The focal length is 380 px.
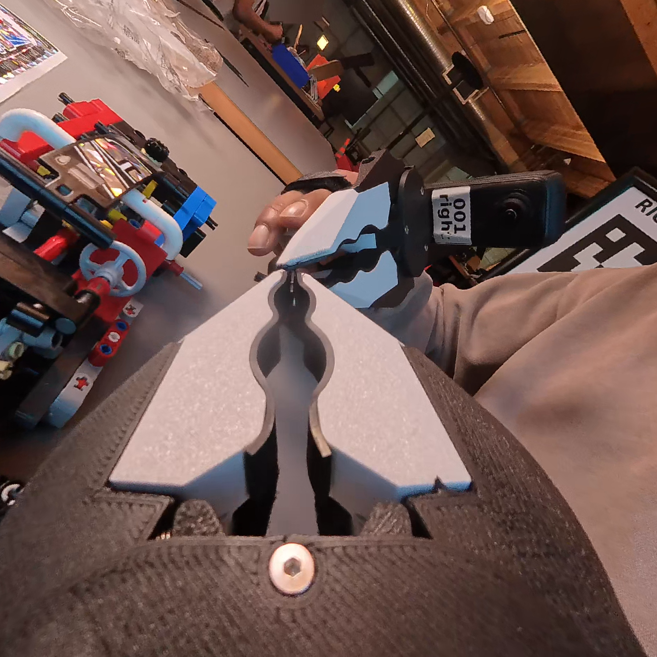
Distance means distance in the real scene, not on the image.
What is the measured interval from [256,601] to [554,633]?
0.036 m

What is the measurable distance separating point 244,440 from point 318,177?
202 mm

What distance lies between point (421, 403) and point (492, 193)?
0.673 feet

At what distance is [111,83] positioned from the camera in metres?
0.347

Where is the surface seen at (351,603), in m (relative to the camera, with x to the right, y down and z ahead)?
(0.002, 0.034, 0.049)

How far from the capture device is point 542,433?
0.971ft

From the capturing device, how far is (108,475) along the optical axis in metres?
0.063

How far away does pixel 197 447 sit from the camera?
0.069 m

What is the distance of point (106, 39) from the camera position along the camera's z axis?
0.357m

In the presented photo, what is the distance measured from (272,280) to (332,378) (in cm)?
4.9

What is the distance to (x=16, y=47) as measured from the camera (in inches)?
10.13

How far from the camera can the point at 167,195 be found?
0.202 m

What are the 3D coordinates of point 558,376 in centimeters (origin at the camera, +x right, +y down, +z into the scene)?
(18.2, 3.7, 32.4)

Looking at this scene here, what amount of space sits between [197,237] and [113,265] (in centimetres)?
11.9

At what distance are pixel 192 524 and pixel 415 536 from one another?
0.114 feet

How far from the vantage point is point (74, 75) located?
0.300 m

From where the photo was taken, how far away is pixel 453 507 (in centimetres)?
6.5

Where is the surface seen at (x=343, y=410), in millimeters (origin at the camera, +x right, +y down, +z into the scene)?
(3, 17, 80)
